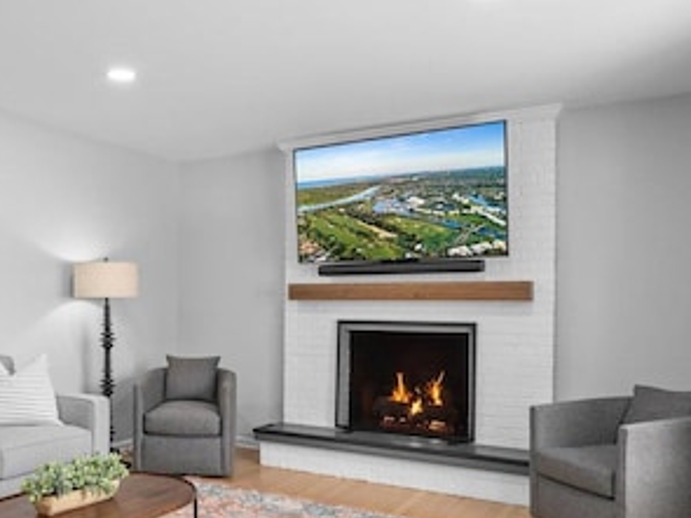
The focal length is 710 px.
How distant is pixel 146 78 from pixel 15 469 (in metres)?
2.21

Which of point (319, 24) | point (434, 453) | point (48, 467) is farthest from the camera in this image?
point (434, 453)

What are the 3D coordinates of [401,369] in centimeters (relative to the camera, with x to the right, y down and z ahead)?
(37, 82, 538)

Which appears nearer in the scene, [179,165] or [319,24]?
[319,24]

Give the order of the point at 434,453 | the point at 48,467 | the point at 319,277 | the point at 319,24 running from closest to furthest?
the point at 48,467, the point at 319,24, the point at 434,453, the point at 319,277

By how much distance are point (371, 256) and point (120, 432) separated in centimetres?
233

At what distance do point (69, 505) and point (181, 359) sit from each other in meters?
2.67

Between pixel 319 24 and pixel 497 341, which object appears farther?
pixel 497 341

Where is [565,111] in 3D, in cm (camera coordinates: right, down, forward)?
(136, -95, 503)

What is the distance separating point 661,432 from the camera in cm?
363

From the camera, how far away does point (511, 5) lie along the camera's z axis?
3228 mm

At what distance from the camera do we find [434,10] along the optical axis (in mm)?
3215

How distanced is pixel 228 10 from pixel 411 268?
102 inches

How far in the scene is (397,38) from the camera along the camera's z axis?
352cm

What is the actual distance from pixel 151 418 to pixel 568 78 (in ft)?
10.9

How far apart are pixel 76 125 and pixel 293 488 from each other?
289cm

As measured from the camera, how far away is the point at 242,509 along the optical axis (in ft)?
13.0

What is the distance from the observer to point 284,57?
3.68 metres

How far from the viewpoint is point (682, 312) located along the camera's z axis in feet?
15.6

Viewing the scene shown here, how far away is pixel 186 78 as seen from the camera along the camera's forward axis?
3.89m

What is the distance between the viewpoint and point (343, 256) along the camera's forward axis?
538 centimetres

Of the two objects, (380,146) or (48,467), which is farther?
(380,146)

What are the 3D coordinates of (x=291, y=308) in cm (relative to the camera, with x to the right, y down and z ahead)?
(-45, 39, 560)
